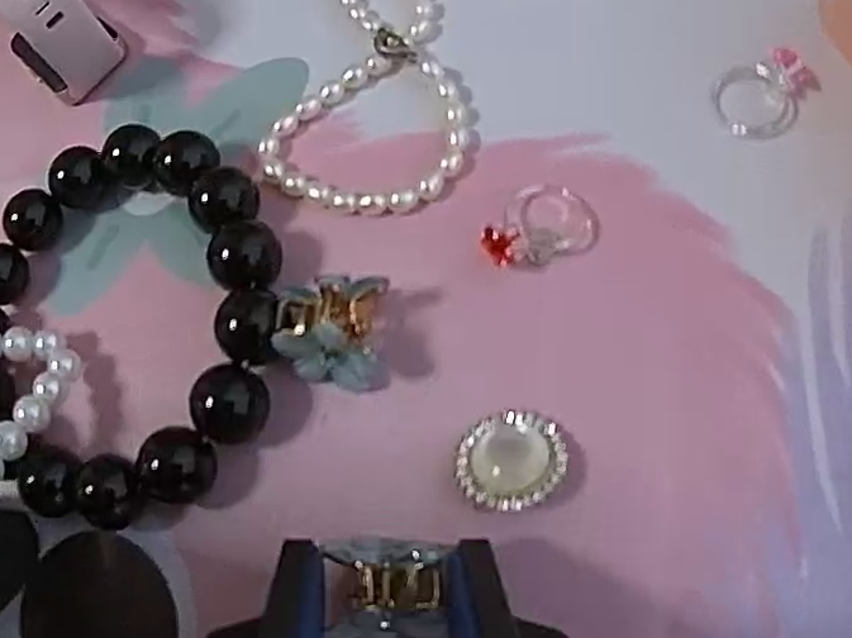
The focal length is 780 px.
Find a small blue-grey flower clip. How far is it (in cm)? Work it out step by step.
Position in the image: (333, 315)
Edges: (327, 381), (331, 275)
Size in pixels = √((331 − 327)² + (381 − 275)²) = 106 px
Physical size ≈ 2.0 cm
Distance = focal length × physical size ÷ size in pixels = 780 × 2.0 ÷ 106 = 14.7 cm
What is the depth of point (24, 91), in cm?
20.1
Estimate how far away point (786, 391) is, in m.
0.124
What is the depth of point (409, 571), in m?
0.127
